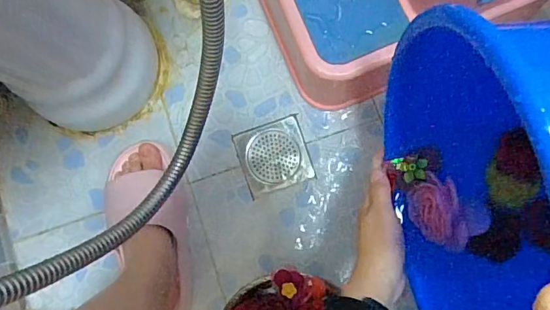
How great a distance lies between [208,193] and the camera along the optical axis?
2.132ft

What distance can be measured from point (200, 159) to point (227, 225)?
0.11 m

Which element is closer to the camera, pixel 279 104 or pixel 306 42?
pixel 306 42

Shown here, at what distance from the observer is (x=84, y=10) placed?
0.64 m

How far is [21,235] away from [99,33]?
330 millimetres

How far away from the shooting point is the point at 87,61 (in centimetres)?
67.0

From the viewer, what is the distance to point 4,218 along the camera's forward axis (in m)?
0.67

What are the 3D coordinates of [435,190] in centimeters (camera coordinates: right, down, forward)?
(16.2, 3.6, 44.2)

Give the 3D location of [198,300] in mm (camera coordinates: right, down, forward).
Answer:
(-111, 212, 638)

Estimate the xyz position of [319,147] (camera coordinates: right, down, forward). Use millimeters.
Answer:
(66, -11, 642)

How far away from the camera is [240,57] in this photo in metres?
0.67

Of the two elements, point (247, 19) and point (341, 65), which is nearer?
point (341, 65)

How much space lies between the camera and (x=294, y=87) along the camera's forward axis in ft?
2.15

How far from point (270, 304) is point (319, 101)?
0.29 meters

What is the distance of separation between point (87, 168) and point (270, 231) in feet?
0.99

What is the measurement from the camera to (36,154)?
685 mm

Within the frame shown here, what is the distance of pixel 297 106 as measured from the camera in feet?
2.14

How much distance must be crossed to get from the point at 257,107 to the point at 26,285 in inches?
18.37

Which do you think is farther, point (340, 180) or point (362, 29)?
point (340, 180)

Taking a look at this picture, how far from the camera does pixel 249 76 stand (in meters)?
0.67

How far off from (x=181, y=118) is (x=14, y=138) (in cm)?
26.8
